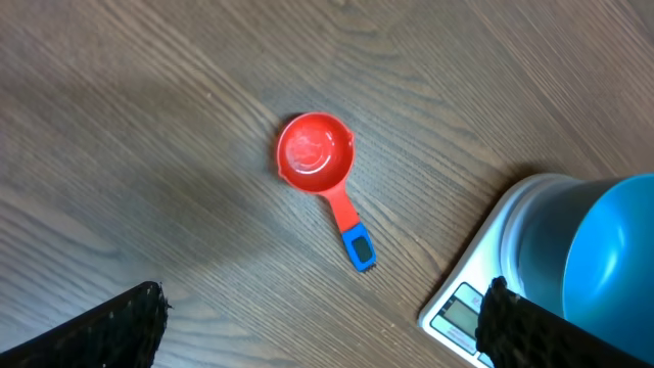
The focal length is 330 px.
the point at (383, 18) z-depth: 30 centimeters
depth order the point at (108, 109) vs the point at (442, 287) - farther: the point at (442, 287)
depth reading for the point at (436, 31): 32 centimeters
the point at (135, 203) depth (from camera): 26 centimeters
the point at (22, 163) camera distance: 24 centimeters
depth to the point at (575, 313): 33 centimeters
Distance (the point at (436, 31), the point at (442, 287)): 25 centimeters
